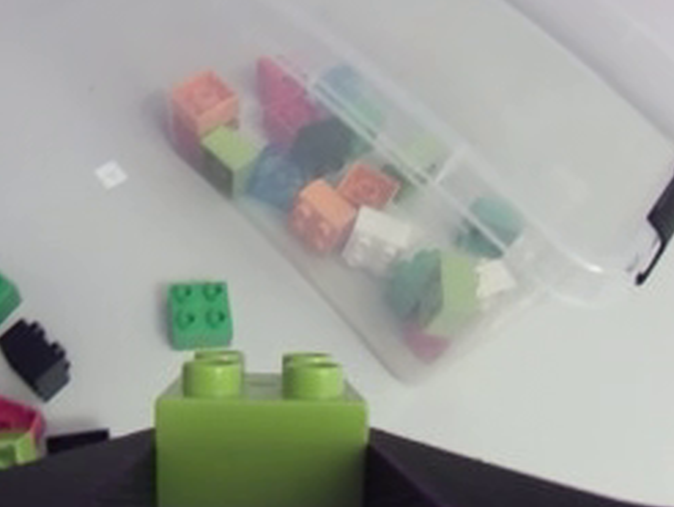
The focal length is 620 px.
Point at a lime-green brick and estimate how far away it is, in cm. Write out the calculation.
Pixel: (261, 442)
Endpoints: (153, 432), (367, 441)
Size in pixels = sqrt((367 - 153)^2 + (441 - 432)^2) = 214 px
Actual size ≈ 3.7 cm
Depth = focal length * actual size / size in pixels = 620 * 3.7 / 214 = 10.7 cm
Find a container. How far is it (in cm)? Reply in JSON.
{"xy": [527, 75], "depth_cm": 33.4}
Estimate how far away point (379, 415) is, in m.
0.332
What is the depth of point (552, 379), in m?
0.359
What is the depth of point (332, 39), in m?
0.213
